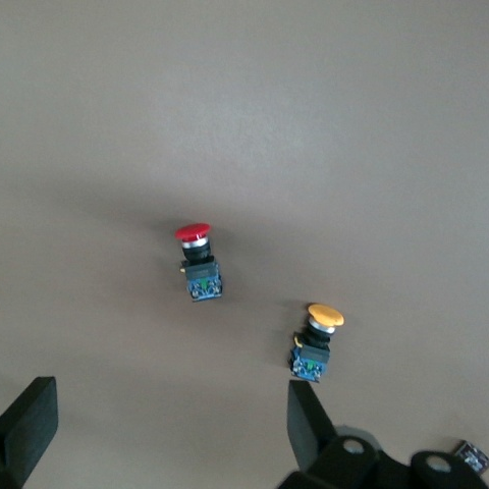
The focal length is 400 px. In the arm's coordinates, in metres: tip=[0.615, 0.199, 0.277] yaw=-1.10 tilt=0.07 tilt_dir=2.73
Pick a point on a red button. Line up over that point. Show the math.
Red button: pixel (197, 261)
Where the gripper would land: (203, 263)
Gap right in the picture ≈ -0.006 m
Gap up in the picture ≈ 0.002 m
Picture right, in the arm's axes = (cos(yaw), sin(yaw)) = (cos(-1.10), sin(-1.10)) = (0.454, -0.891)
Picture up, in the arm's axes = (-sin(yaw), cos(yaw)) = (0.891, 0.454)
Move = gap right · picture right + gap up · picture up = -0.006 · (0.454, -0.891) + 0.002 · (0.891, 0.454) = (-0.001, 0.006) m
Goal = tip + move = (0.615, 0.199) + (-0.001, 0.006) = (0.614, 0.205) m
Length of the move = √((-0.001)² + 0.006²) = 0.006 m
Already lined up (within 0.02 m)? 0.006 < 0.02, so yes
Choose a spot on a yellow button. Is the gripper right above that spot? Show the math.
Yellow button: pixel (318, 342)
Where the gripper would land: (203, 263)
Gap right in the picture ≈ 0.125 m
Gap up in the picture ≈ -0.089 m
Picture right, in the arm's axes = (cos(yaw), sin(yaw)) = (cos(-1.10), sin(-1.10)) = (0.454, -0.891)
Picture up, in the arm's axes = (-sin(yaw), cos(yaw)) = (0.891, 0.454)
Move = gap right · picture right + gap up · picture up = 0.125 · (0.454, -0.891) + (-0.089) · (0.891, 0.454) = (-0.023, -0.152) m
Goal = tip + move = (0.615, 0.199) + (-0.023, -0.152) = (0.592, 0.047) m
Length of the move = √((-0.023)² + (-0.152)²) = 0.154 m
Lined up (within 0.02 m)? 0.154 ≥ 0.02, so no
